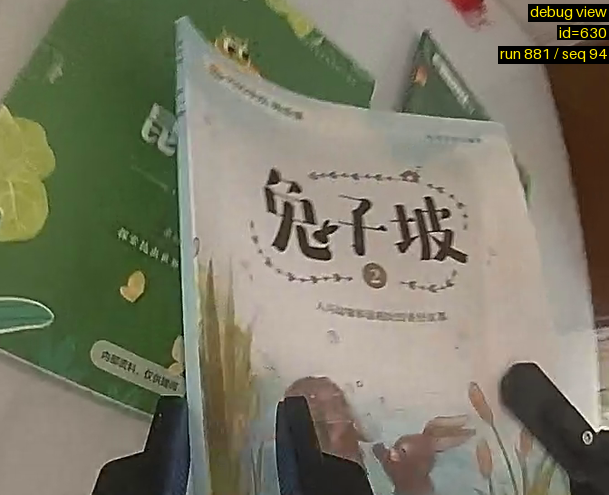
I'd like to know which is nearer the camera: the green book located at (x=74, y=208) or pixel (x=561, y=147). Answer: the green book located at (x=74, y=208)
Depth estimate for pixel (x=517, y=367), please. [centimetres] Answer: approximately 18.5cm
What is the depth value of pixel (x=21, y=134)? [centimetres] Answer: approximately 16.2cm
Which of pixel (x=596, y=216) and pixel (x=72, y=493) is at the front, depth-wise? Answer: pixel (x=72, y=493)
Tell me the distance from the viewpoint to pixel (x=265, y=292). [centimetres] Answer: approximately 15.1cm
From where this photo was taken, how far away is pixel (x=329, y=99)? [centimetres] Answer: approximately 28.2cm
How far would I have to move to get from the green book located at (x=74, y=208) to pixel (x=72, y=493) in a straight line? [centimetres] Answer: approximately 9.4cm
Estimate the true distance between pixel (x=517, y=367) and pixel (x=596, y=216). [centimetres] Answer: approximately 49.5cm
